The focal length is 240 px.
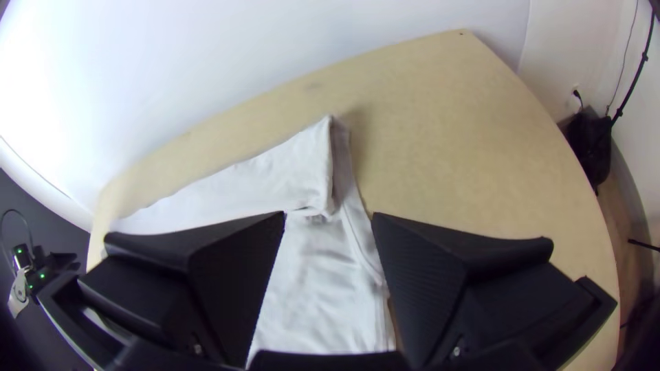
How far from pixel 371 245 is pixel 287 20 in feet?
1.197

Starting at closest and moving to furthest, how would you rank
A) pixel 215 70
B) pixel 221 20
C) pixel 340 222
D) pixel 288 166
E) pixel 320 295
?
pixel 320 295, pixel 340 222, pixel 288 166, pixel 221 20, pixel 215 70

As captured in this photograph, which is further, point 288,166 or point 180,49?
point 180,49

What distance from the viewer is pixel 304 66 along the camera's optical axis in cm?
43.2

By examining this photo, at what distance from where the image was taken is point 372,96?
1.062 ft

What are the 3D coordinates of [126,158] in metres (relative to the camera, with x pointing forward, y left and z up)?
(0.508, 0.596, -0.005)

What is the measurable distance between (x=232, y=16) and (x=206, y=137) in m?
0.234

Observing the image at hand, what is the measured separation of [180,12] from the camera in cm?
28.5

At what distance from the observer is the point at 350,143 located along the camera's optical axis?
0.292m

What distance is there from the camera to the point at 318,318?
0.193m

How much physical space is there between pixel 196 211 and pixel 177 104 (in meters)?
0.261

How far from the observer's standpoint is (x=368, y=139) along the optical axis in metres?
0.287

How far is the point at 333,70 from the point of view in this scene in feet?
1.272

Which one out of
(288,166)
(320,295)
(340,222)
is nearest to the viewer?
(320,295)

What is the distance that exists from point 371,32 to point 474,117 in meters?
0.255

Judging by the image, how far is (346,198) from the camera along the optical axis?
0.255 meters

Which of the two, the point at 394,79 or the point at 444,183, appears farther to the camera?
the point at 394,79

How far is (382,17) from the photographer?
14.62 inches

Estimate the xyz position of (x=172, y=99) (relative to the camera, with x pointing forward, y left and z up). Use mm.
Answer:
(417, 336, 122)

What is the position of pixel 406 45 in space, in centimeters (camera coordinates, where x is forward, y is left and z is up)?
(36.3, -13.5, 19.5)

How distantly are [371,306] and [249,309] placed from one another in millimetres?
156

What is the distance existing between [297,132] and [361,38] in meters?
0.226
